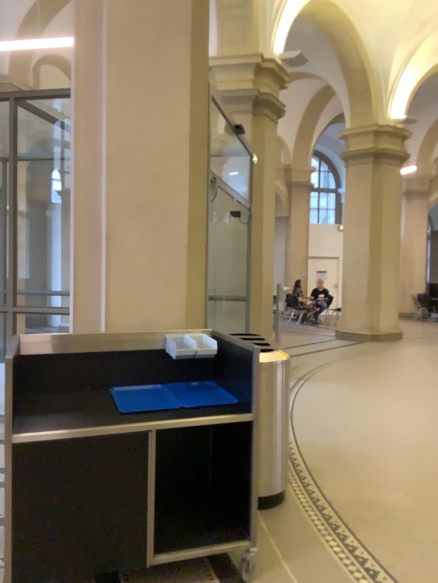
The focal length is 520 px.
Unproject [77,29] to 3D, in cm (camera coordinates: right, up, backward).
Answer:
(-91, 168, -328)

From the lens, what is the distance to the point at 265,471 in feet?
11.2

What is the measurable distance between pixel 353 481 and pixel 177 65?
10.5 ft

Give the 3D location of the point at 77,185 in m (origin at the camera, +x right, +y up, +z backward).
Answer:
(-0.93, 0.70, -3.38)

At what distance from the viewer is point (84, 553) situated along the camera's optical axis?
2.42m

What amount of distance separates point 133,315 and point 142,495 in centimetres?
114

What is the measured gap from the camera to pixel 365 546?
2.96 metres

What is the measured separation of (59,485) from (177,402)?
0.72m

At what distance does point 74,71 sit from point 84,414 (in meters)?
2.18

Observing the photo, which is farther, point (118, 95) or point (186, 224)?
point (186, 224)

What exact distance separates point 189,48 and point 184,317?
1.83 m

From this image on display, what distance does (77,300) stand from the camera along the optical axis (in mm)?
3400

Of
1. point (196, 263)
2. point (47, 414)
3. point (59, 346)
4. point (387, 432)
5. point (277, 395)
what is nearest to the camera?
point (47, 414)

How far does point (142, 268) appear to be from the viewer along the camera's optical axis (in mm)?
3247

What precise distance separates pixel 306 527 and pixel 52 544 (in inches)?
61.0

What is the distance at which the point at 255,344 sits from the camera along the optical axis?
3622 mm

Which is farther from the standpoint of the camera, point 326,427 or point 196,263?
point 326,427

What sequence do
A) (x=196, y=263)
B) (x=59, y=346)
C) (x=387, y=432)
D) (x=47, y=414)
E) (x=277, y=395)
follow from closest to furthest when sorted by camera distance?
(x=47, y=414) → (x=59, y=346) → (x=277, y=395) → (x=196, y=263) → (x=387, y=432)

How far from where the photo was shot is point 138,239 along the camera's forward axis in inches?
127

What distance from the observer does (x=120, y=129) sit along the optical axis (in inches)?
125

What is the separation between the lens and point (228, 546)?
269 centimetres

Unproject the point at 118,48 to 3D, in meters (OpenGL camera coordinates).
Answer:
(-0.62, 1.49, -3.14)
